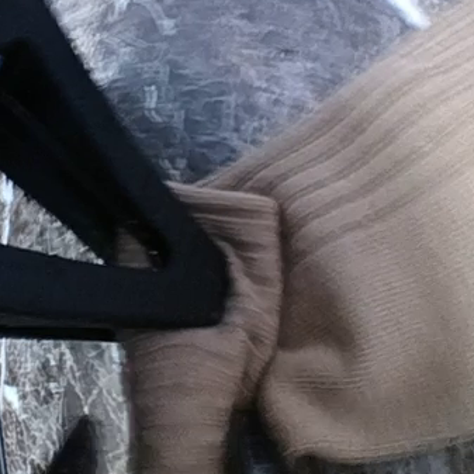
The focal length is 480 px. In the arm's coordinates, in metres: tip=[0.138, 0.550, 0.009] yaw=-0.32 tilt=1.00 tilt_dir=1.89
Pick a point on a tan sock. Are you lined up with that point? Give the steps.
Tan sock: pixel (425, 244)
Going straight down, the gripper lands at: (168, 436)
Offset right in the image ≈ 0.051 m
Offset up in the image ≈ 0.036 m
Image right, in the arm's axes = (cos(yaw), sin(yaw)) = (cos(-0.32), sin(-0.32)) = (0.949, -0.315)
Image up, in the arm's axes = (-sin(yaw), cos(yaw)) = (0.315, 0.949)
Move = offset right × image right + offset up × image up = 0.051 × (0.949, -0.315) + 0.036 × (0.315, 0.949) = (0.060, 0.018) m
Goal = tip + move = (0.138, 0.550) + (0.060, 0.018) = (0.198, 0.568) m
Length of the move = √(0.060² + 0.018²) = 0.063 m
Lined up (within 0.02 m)? 0.063 ≥ 0.02, so no
